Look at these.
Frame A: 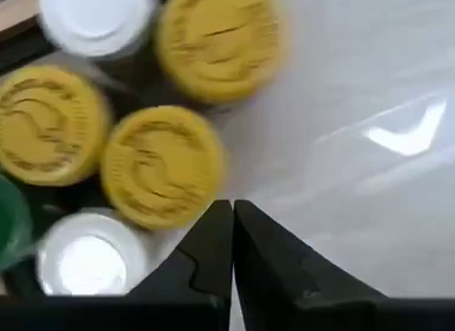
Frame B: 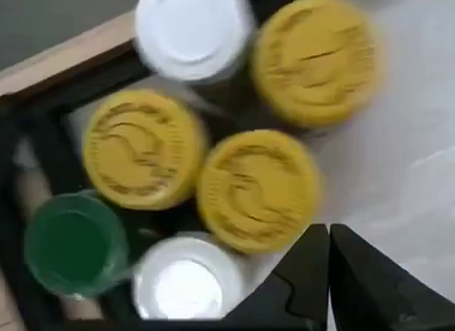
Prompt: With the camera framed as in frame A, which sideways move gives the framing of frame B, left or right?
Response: left

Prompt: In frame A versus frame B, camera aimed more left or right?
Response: right

